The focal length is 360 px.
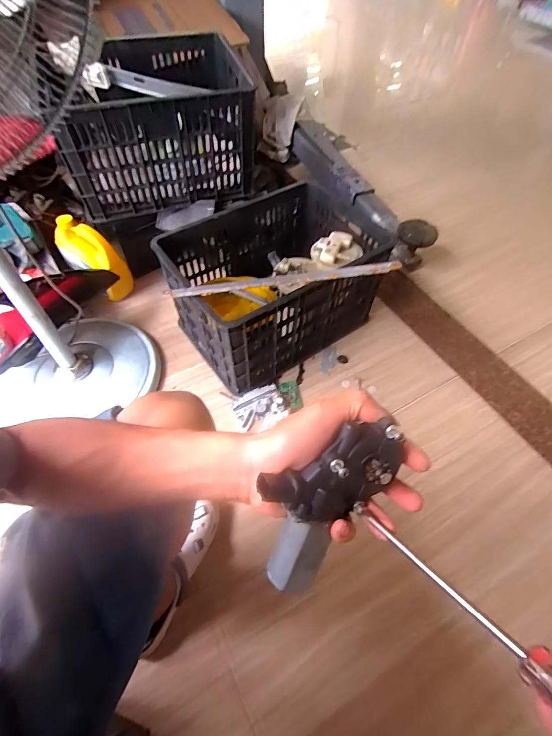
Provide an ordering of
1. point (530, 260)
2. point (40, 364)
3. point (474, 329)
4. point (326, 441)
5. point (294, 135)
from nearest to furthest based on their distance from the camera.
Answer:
1. point (326, 441)
2. point (40, 364)
3. point (474, 329)
4. point (530, 260)
5. point (294, 135)

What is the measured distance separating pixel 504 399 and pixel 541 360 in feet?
0.607

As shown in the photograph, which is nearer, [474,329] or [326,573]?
[326,573]

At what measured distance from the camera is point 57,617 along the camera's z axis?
0.331 metres

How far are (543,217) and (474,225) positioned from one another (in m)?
0.269

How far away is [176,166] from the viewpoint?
92.3 cm

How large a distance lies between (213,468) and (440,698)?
2.094 ft

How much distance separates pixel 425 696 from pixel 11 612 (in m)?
0.639

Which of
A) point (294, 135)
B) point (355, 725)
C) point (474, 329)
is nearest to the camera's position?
point (355, 725)

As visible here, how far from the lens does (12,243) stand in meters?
0.899

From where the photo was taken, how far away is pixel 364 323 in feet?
3.409

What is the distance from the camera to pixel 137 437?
12.13 inches

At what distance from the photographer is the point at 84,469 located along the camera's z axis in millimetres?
300

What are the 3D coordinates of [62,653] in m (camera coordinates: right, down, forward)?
(-0.191, 0.254, 0.321)

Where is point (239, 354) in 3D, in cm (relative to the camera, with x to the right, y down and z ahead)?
(-7.8, -2.9, 77.3)

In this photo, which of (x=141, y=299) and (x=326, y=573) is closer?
(x=326, y=573)

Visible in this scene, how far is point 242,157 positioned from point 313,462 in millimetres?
924

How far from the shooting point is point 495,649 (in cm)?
61.8

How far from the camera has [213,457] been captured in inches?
11.05

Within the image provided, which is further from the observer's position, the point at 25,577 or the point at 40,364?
the point at 40,364

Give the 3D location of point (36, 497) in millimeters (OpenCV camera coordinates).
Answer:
(-210, 113, 315)

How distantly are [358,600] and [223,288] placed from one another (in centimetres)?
63.4

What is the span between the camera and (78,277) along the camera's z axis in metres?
0.875
